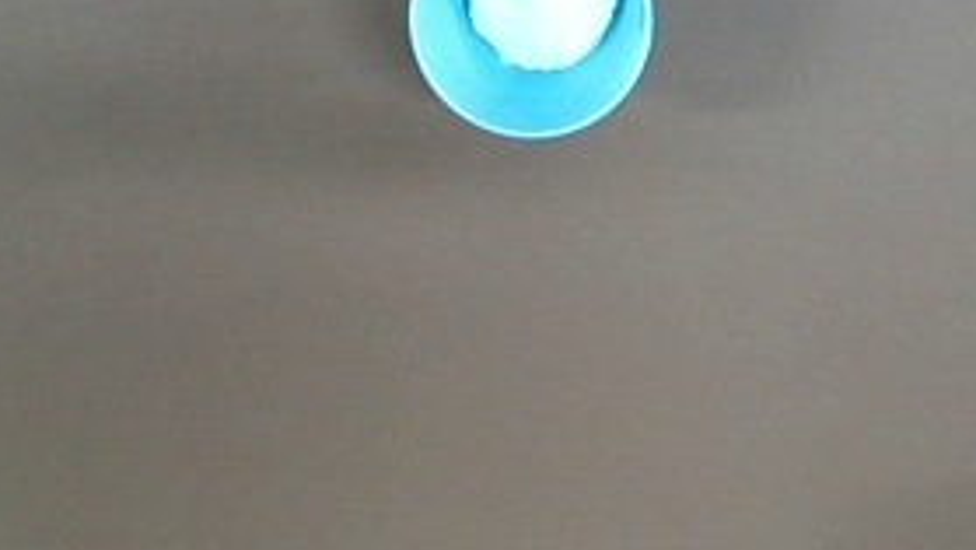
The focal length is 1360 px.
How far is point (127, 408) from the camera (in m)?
0.56
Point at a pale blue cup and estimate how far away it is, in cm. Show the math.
Location: (512, 103)
Edges: (411, 19), (652, 19)
Span in pixels = 652 - 411 = 241 px
Actual span ≈ 8.4 cm
Distance from the camera = focal length · actual span / span in pixels = 1360 · 8.4 / 241 = 47.4 cm
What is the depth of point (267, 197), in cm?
53.1
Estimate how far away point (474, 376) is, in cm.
55.3
